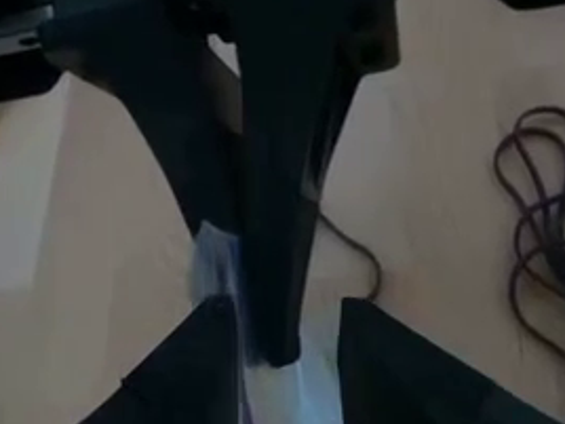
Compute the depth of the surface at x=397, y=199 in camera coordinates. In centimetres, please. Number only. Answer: 29
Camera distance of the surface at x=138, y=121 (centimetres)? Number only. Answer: 14
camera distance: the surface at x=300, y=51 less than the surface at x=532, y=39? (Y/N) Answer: Y.
